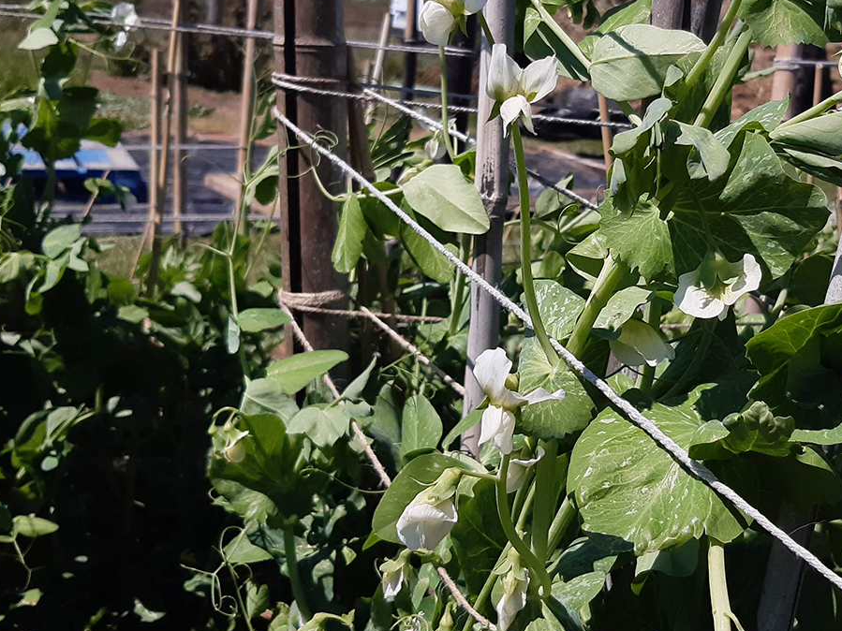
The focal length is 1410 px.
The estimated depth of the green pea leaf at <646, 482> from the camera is 57.9 cm.
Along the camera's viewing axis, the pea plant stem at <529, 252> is 62.1 cm out.
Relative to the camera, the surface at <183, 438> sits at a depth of 104.2 cm.
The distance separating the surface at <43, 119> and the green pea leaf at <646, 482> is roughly 61.5 cm.
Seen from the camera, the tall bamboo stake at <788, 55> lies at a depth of 104.8 cm.
